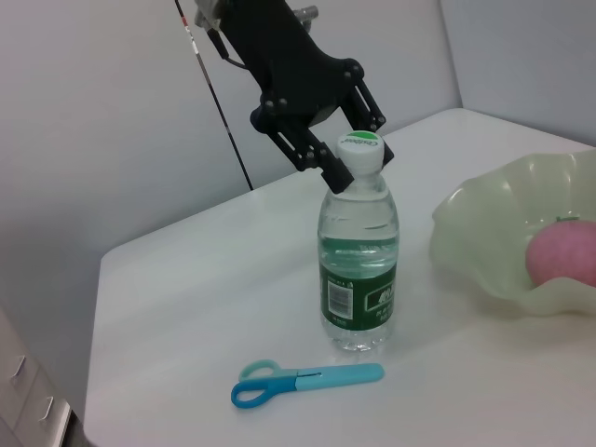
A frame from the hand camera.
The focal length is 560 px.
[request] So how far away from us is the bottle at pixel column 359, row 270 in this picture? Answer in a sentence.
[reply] Relative to the camera, the bottle at pixel column 359, row 270 sits at a depth of 40.1 centimeters.
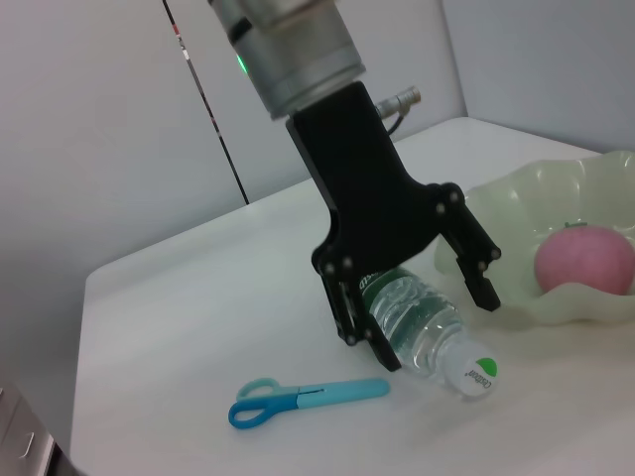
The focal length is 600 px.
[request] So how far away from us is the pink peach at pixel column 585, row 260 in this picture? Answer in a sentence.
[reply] Relative to the camera, the pink peach at pixel column 585, row 260 sits at a depth of 41.5 centimeters.
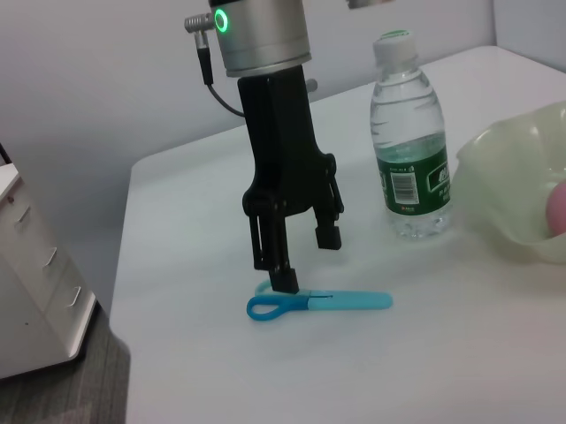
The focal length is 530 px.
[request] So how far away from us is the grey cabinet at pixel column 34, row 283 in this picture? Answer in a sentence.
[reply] Relative to the camera, the grey cabinet at pixel column 34, row 283 sits at a depth of 152.6 centimeters.
